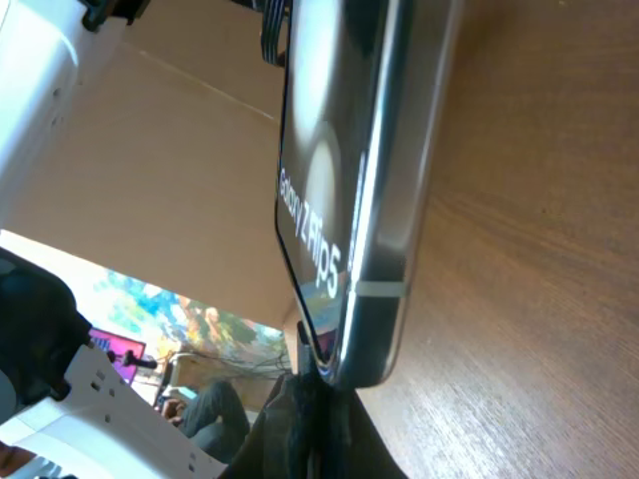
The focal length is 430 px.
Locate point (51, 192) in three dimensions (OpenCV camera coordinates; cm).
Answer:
(-49.1, -8.7, 79.1)

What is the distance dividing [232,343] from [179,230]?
1823 mm

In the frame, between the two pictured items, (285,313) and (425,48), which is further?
(285,313)

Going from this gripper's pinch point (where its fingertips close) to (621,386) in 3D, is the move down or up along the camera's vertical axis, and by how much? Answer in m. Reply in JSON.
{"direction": "down", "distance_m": 0.057}

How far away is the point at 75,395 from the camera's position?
274mm

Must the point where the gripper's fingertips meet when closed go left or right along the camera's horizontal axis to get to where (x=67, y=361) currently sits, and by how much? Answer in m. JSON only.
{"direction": "left", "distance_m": 0.166}

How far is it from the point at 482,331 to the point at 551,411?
0.325 ft

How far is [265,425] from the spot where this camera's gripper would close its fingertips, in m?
0.028

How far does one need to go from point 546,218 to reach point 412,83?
37.3cm

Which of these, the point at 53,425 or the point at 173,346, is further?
the point at 173,346

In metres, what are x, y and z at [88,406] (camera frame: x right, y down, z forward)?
(-0.150, 0.109, 0.281)

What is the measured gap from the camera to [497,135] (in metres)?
0.482

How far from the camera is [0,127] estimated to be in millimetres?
193

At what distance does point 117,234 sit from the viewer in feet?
2.736

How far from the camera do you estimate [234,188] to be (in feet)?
2.731

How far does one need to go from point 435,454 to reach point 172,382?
6.752 ft

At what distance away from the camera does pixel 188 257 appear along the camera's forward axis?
86.8 cm

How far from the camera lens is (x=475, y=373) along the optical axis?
1.243 ft

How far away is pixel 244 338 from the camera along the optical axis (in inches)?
100.32

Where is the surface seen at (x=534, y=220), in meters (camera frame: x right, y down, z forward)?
(0.192, -0.017, 0.383)

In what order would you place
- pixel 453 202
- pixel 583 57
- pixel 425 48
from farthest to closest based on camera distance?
pixel 453 202 → pixel 583 57 → pixel 425 48

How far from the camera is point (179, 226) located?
2.769ft

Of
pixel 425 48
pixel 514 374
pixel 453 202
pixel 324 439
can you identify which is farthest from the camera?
pixel 453 202

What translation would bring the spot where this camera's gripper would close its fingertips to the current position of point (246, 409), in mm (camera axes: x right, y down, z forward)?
(-383, 861, 2188)

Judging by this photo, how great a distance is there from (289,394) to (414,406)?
394mm

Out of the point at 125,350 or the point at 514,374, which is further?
the point at 125,350

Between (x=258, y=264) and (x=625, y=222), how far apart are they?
683 millimetres
